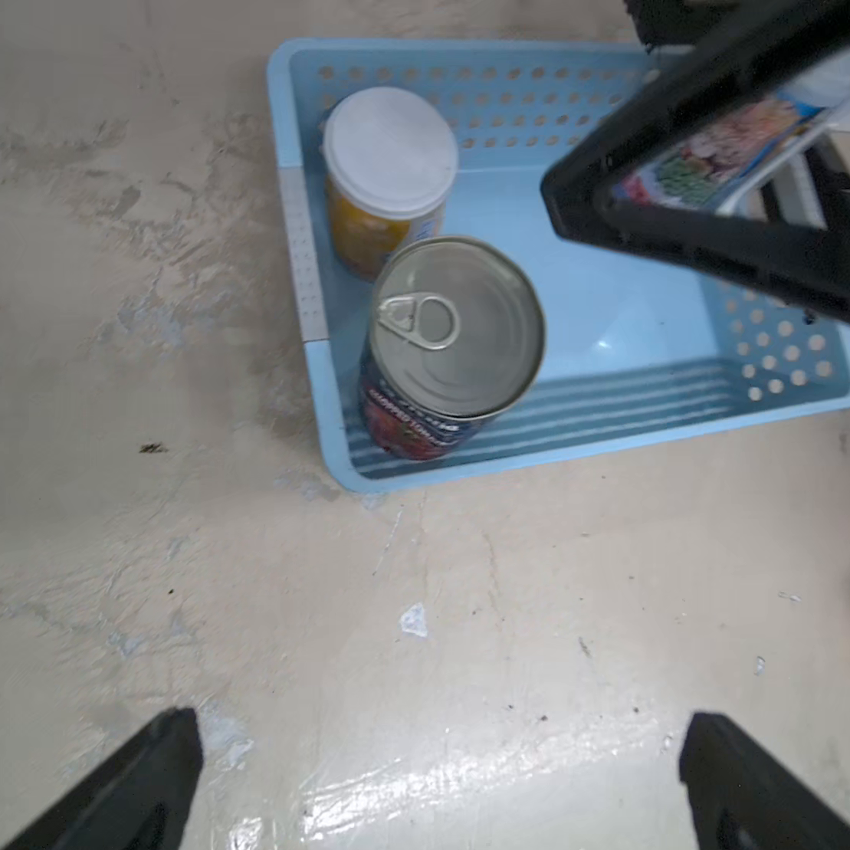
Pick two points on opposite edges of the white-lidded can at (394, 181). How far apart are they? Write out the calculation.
Physical span ~ 6.1 cm
Endpoints: (326, 187), (455, 176)
Span in the image = sqrt((455 - 326)**2 + (187 - 176)**2) = 129 px
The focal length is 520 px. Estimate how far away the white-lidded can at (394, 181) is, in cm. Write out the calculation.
Distance from the camera = focal length * physical span / span in the image = 520 * 6.1 / 129 = 24.6 cm
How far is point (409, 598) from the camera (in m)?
0.288
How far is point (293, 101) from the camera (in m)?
0.243
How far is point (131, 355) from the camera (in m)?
0.279
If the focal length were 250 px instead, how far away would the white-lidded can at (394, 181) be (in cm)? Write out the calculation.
Distance from the camera = focal length * physical span / span in the image = 250 * 6.1 / 129 = 11.8 cm
